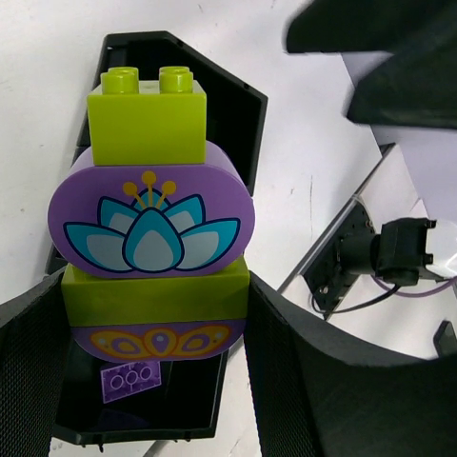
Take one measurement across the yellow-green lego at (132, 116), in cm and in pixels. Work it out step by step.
Actual size ≈ 3.2 cm
Edges: (89, 117), (206, 115)
Size in the image = √((206 - 89)² + (117 - 115)²) = 117 px
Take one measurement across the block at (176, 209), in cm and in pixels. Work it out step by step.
Actual size ≈ 6.1 cm
Edges: (49, 218), (252, 205)
Size in the image = √((252 - 49)² + (218 - 205)²) = 203 px
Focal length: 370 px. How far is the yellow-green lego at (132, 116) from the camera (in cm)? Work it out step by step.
Distance = focal length × actual size / size in the image = 370 × 3.2 / 117 = 10.1 cm
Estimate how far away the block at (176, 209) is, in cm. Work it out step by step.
Distance = focal length × actual size / size in the image = 370 × 6.1 / 203 = 11.1 cm
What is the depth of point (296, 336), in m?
0.084
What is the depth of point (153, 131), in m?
0.102
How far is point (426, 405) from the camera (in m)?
0.046
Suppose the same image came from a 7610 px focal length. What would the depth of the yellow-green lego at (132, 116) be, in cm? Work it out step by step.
Distance = focal length × actual size / size in the image = 7610 × 3.2 / 117 = 208.1 cm
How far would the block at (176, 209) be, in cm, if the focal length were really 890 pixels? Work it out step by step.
Distance = focal length × actual size / size in the image = 890 × 6.1 / 203 = 26.7 cm
